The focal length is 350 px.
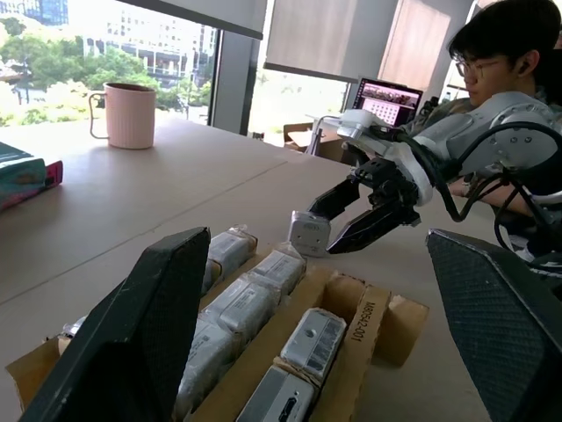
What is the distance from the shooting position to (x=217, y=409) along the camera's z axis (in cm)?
14.9

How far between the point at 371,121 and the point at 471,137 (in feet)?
0.30

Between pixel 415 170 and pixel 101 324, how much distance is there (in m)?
0.29

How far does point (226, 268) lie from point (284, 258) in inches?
1.65

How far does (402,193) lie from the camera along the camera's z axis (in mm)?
303

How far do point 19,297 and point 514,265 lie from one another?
11.25 inches

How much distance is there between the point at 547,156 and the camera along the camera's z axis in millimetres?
296

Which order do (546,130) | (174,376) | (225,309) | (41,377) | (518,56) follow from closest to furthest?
(174,376), (41,377), (225,309), (546,130), (518,56)

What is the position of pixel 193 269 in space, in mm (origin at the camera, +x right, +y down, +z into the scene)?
(-23, 14, 89)

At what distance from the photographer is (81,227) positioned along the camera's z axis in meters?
0.33

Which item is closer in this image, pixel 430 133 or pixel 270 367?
pixel 270 367

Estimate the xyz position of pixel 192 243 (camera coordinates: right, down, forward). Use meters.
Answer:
(-0.024, 0.007, 0.090)

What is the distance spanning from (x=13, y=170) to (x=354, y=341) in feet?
1.06

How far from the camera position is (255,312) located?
0.635 ft

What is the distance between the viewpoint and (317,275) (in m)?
0.26

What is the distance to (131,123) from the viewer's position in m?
0.54

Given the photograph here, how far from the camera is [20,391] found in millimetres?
143

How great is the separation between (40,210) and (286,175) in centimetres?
34.7

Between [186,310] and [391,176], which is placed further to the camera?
[391,176]

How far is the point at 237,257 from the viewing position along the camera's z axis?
0.26 meters

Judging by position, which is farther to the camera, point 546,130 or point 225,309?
point 546,130

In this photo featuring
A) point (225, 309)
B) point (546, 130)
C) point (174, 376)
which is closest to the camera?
point (174, 376)

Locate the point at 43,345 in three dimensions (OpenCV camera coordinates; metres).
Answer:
(-0.110, 0.060, 0.157)
